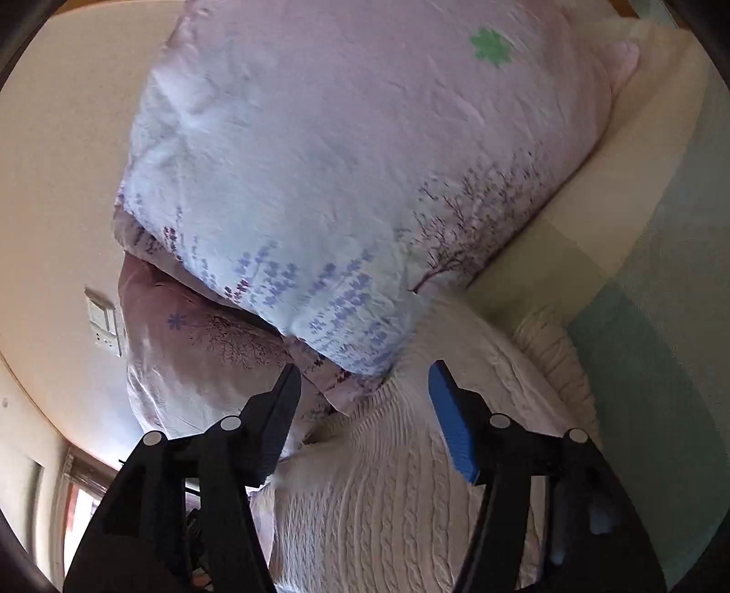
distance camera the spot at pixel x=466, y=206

Approx. 160 millimeters

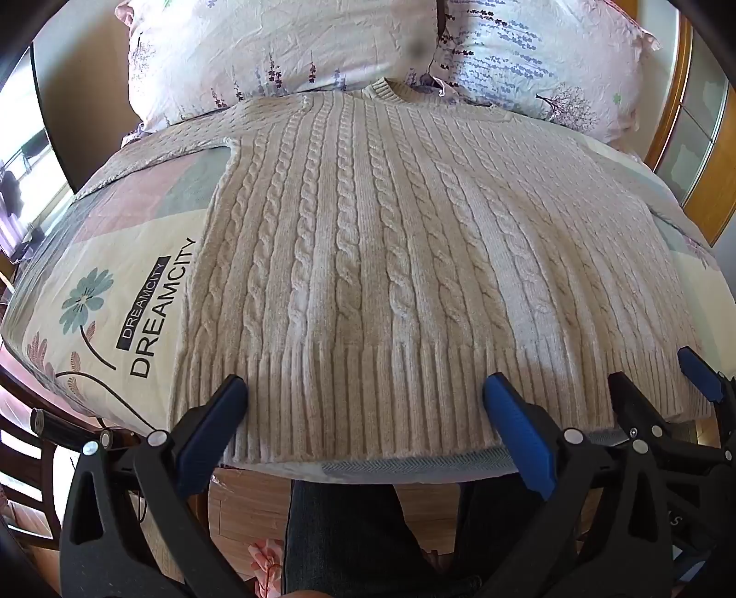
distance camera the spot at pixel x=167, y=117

Approx. 327 millimeters

